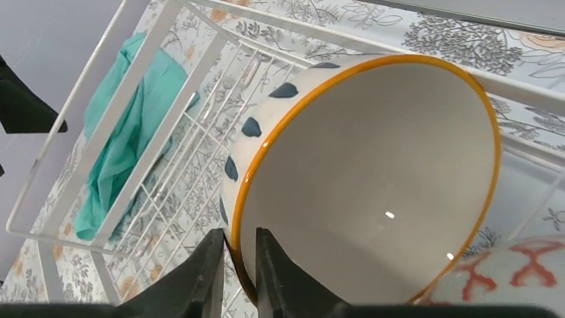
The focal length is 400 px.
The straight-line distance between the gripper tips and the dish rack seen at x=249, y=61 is 0.294 meters.
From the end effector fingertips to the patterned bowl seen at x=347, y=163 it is 0.057 meters.
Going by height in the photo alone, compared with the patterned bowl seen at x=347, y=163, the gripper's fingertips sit lower.
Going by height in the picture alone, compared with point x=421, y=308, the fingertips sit higher.
